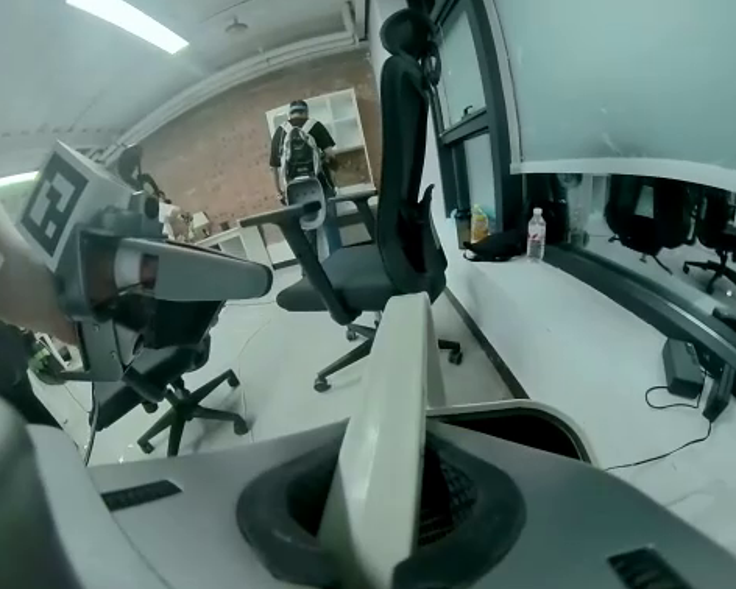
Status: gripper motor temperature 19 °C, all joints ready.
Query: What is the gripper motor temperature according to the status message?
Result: 19 °C.
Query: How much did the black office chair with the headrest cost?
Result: Can't tell from the photo.
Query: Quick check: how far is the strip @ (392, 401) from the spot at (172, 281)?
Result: 143 millimetres
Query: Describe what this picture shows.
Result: A tilted wide-angle view of an office-like room with black swivel chairs, a person wearing a backpack near a white shelf and a brick wall, a window ledge on the right, and gripper equipment in the foreground.
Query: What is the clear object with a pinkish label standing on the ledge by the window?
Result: A plastic bottle.
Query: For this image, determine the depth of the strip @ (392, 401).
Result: 81 millimetres
